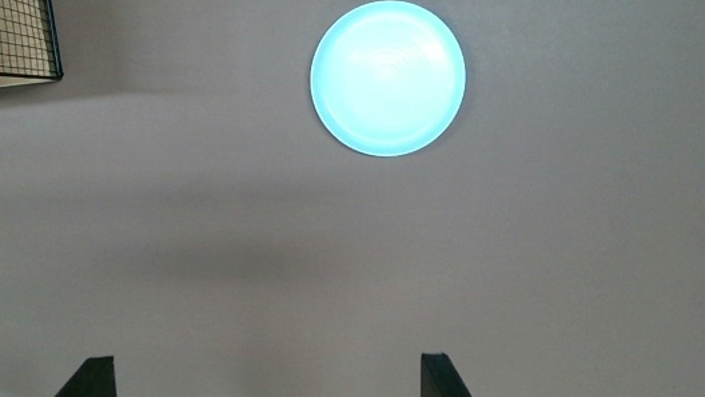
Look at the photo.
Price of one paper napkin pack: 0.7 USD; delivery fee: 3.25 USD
Along the viewing direction, how far away is the plate seen at (389,78) in mm? Digits only. Answer: 633
Planning a pinch grasp on the plate seen at (389,78): how wide is it in mm? Digits only. Answer: 188
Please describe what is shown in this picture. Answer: A round, light blue plate rests on a plain grey surface, with part of a black wire mesh basket at the upper left and two dark gripper fingers at the bottom edge.
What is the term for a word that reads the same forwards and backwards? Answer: Such a word is called a palindrome.
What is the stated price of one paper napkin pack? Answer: 0.7 USD
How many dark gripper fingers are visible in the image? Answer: There are two dark gripper fingers visible.
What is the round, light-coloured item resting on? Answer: A plain grey surface
